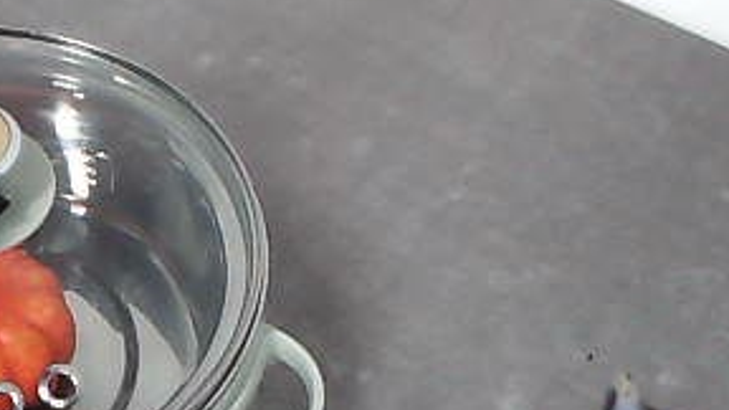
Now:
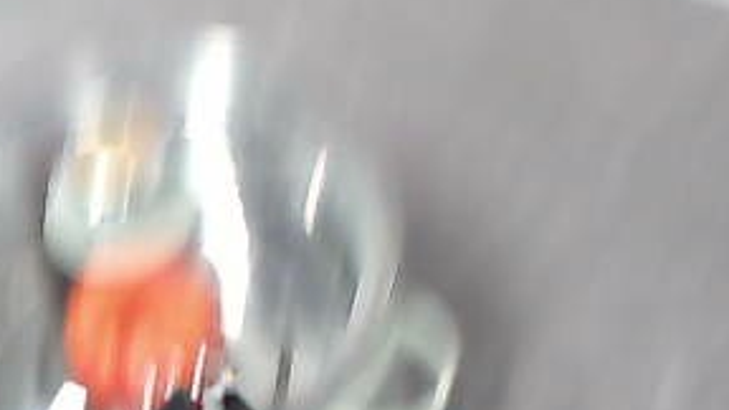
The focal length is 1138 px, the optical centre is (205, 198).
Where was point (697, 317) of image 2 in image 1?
[548, 315]
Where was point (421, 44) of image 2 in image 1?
[275, 8]
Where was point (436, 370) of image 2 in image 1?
[310, 394]
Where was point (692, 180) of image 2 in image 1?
[543, 170]
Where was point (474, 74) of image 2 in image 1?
[330, 45]
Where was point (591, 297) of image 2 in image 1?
[445, 291]
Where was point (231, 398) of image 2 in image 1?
on the gripper
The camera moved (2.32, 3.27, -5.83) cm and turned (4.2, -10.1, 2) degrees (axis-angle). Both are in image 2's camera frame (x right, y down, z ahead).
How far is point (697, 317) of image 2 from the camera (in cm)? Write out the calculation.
In image 1: (548, 315)
Lens distortion: small
With the camera's turn undone = (548, 315) rotated by (-4.2, 10.1, -2) degrees = (793, 395)
Parallax in x = 793 − 697 = 96 px
Pixels from centre = 793 − 205 = 588 px
Depth = (focal length × move right − pixels from centre × move ahead) / parallax = (1138 × 2.32 − 588 × (-5.83)) / 96 = (2640.16 − (-3428.04)) / 96 = 6068.2 / 96 = 63.2 cm
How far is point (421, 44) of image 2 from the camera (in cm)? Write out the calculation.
In image 1: (275, 8)
Lens distortion: small
With the camera's turn undone = (275, 8) rotated by (-4.2, 10.1, -2) degrees = (474, 83)
Parallax in x = 474 − 421 = 53 px
Pixels from centre = 474 − 205 = 269 px
Depth = (focal length × move right − pixels from centre × move ahead) / parallax = (1138 × 2.32 − 269 × (-5.83)) / 53 = (2640.16 − (-1568.27)) / 53 = 4208.43 / 53 = 79.4 cm
